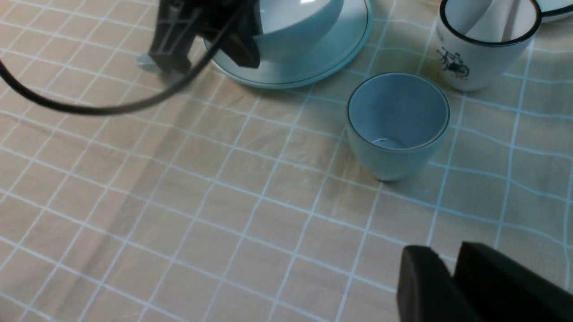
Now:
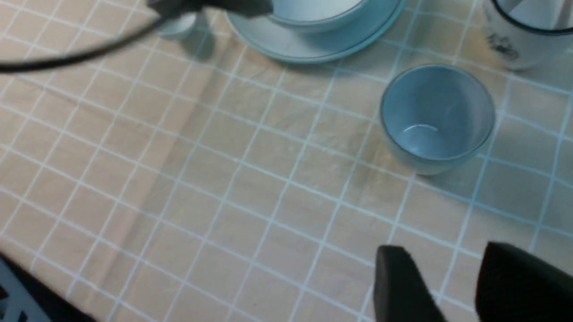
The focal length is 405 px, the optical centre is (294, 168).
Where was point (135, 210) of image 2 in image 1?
[102, 233]
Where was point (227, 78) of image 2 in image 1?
[203, 106]
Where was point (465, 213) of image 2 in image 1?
[432, 218]
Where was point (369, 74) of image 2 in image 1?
[337, 99]
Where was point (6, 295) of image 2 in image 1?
out of view
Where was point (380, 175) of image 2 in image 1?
[350, 187]
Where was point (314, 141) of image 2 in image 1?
[286, 159]
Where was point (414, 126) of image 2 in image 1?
[380, 139]
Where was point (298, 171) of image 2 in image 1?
[271, 187]
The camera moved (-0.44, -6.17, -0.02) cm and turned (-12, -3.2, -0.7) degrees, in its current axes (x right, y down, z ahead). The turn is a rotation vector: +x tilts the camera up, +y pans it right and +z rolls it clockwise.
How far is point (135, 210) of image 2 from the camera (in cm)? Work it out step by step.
Same point in image 1: (102, 233)
Lens distortion: small
Without the rotation = (102, 233) rotated by (12, 3.2, 0.7) degrees = (131, 145)
Shift in y = 145 - 210 = -65 px
Pixels from centre = 145 - 168 = -23 px
Depth = (focal length * move down - pixels from centre * move ahead) / shift = (405 * (-6.17) - (-23) * (-0.02)) / (-65) = (-2498.85 - 0.46) / (-65) = -2499.31 / (-65) = 38.5 cm
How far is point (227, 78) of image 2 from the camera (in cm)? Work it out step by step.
Same point in image 1: (203, 106)
Lens distortion: small
Without the rotation = (203, 106) rotated by (12, 3.2, 0.7) degrees = (223, 15)
Shift in y = 15 - 78 = -63 px
Pixels from centre = 15 - 168 = -153 px
Depth = (focal length * move down - pixels from centre * move ahead) / shift = (405 * (-6.17) - (-153) * (-0.02)) / (-63) = (-2498.85 - 3.06) / (-63) = -2501.91 / (-63) = 39.7 cm
